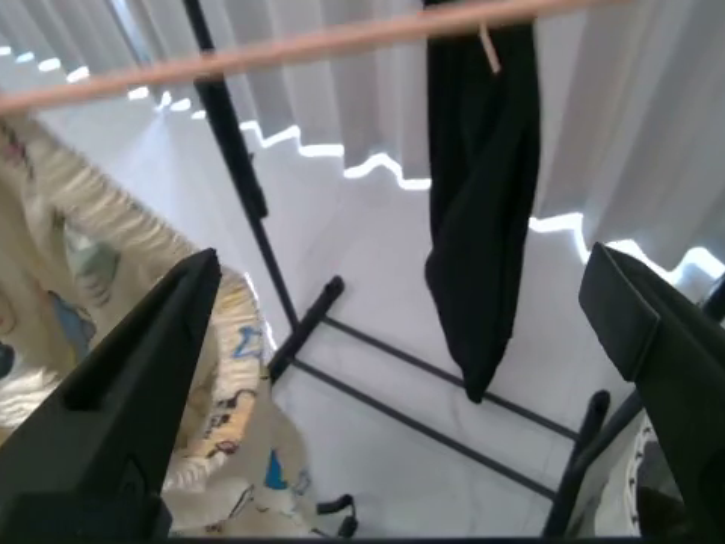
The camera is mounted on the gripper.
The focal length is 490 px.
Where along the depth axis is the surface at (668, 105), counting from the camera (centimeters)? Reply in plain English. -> Looking through the camera, the surface at (668, 105) is about 107.2 cm away.
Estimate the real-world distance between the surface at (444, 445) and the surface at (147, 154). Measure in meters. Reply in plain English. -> The straight-line distance between the surface at (444, 445) and the surface at (147, 154) is 1.387 m.
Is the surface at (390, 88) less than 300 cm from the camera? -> yes
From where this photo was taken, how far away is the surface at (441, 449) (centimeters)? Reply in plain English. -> Looking through the camera, the surface at (441, 449) is about 107.6 cm away.
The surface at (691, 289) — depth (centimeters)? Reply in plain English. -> The z-distance from the camera to the surface at (691, 289) is 127.5 cm.
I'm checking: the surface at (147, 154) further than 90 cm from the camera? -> yes
